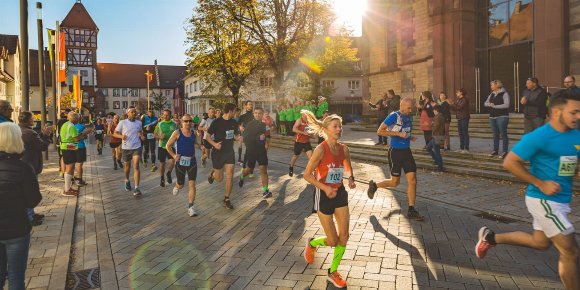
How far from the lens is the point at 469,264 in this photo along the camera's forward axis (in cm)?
446

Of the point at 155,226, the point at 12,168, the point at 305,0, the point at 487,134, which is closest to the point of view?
the point at 12,168

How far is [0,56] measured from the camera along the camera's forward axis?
45781mm

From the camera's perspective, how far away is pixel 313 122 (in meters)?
4.64

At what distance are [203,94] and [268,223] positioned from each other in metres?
27.7

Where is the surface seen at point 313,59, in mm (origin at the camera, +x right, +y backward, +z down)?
(1652, -28562, -5913)

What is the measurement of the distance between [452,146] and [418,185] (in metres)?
4.64

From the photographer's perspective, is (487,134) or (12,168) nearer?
(12,168)

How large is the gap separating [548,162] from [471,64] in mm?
18717

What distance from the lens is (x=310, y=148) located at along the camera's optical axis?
11.2 m

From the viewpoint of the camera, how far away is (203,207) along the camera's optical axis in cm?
766

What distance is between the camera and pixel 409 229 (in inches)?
233

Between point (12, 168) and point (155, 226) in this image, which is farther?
point (155, 226)

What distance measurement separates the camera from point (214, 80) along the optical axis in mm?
31250

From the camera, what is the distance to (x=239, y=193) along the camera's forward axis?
8883 mm

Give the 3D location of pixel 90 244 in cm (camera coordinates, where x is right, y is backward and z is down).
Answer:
(-273, -564, 136)

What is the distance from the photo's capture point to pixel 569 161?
332 cm

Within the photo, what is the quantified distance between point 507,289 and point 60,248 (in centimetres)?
524

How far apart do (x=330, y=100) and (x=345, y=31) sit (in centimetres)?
2300

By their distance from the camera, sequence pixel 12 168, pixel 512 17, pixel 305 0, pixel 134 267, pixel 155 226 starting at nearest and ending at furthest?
pixel 12 168 → pixel 134 267 → pixel 155 226 → pixel 512 17 → pixel 305 0

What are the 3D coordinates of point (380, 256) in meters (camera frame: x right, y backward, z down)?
(1.05, -4.77, 1.30)

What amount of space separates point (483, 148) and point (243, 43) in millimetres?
18836

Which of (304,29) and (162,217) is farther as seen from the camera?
(304,29)
